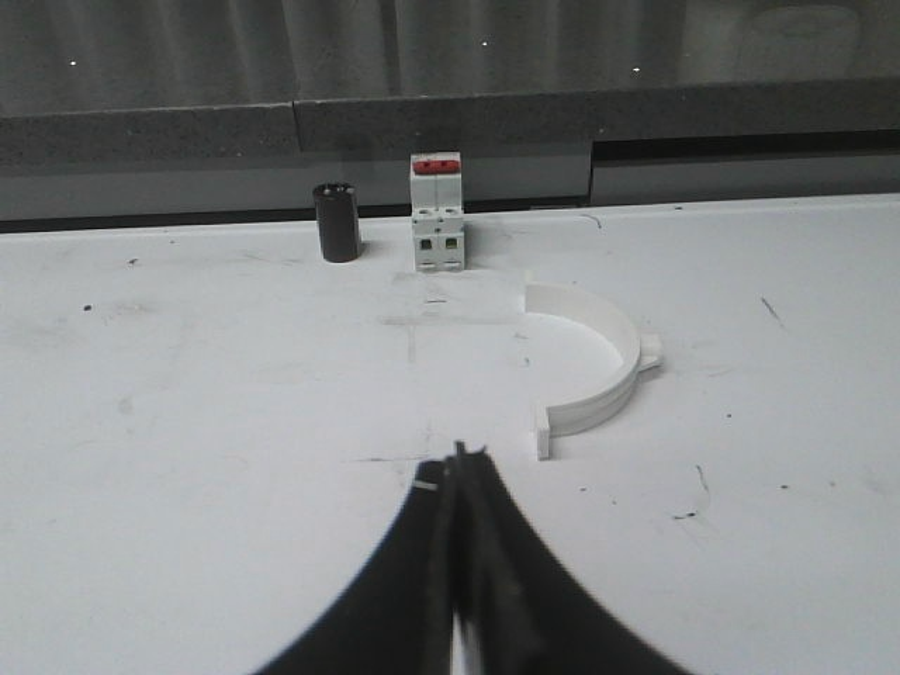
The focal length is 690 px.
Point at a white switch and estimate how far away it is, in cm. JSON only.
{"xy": [438, 211], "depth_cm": 46.9}
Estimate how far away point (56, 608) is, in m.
0.276
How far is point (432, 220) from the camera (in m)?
0.463
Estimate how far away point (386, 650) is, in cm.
6.4
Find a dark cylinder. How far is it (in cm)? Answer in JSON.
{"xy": [335, 224], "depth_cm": 48.7}
